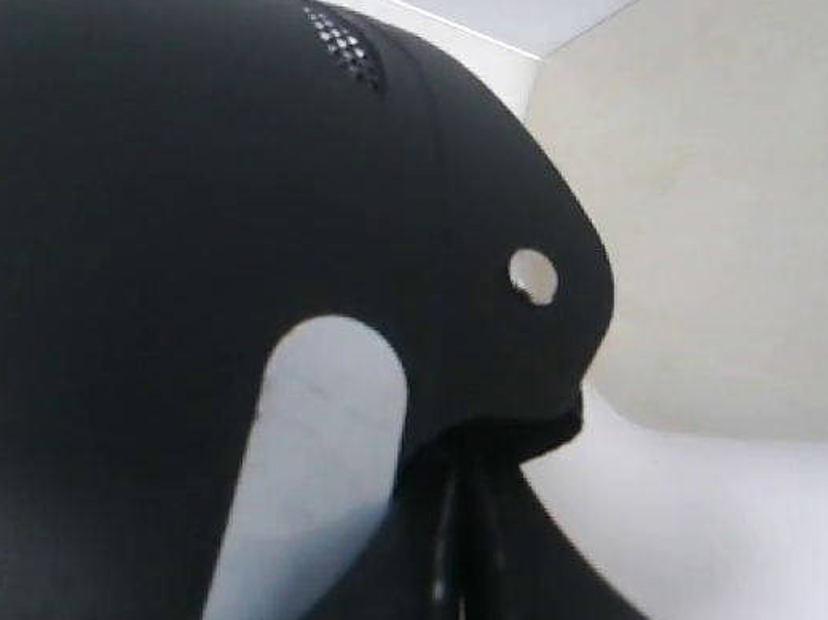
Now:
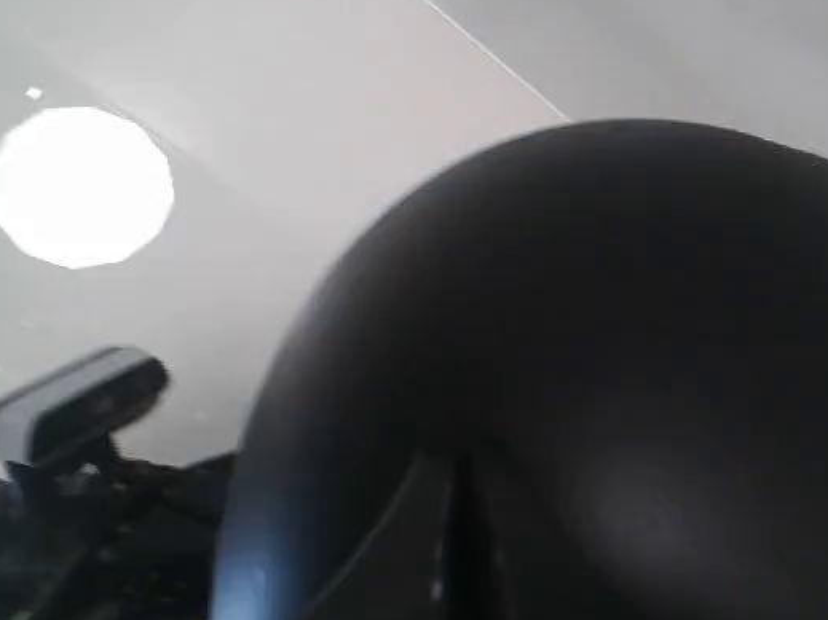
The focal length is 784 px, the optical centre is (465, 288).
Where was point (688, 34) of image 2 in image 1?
out of view
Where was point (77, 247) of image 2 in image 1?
out of view
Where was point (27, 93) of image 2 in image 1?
out of view
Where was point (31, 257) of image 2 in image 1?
out of view
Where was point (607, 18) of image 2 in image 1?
out of view
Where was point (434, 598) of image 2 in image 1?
on the gripper
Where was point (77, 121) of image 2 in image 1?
out of view
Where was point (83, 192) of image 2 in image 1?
out of view
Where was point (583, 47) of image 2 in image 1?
out of view
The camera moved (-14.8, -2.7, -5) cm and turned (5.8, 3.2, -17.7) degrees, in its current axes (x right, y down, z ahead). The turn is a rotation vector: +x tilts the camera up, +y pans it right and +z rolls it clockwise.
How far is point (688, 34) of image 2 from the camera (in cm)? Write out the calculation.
Same point in image 1: out of view, so can't triangulate
Estimated depth ≈ 69.8 cm
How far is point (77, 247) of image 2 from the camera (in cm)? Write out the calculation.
Same point in image 1: out of view, so can't triangulate
Estimated depth ≈ 77.8 cm
